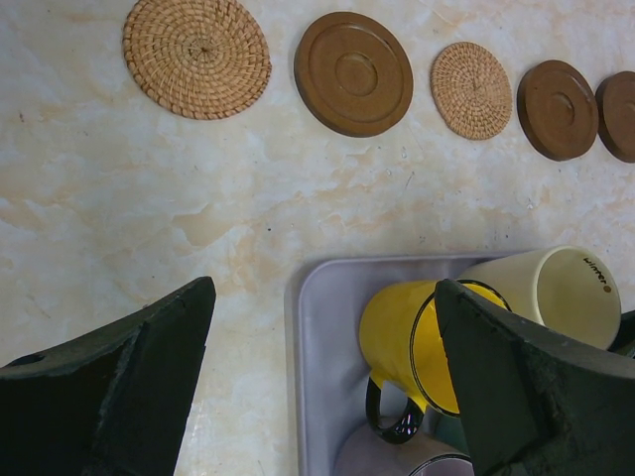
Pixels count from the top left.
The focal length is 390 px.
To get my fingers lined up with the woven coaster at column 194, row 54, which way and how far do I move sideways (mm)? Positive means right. -100
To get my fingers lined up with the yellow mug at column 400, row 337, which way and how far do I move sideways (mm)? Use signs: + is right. +49
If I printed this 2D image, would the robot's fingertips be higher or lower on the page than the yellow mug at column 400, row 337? higher
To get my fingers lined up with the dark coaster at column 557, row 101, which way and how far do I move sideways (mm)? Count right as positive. +252
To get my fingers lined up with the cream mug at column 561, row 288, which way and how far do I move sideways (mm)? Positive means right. +197
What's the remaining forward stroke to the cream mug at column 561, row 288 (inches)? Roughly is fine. 4
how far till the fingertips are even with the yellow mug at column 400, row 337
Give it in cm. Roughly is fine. 3
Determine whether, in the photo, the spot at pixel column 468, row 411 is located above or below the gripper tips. below
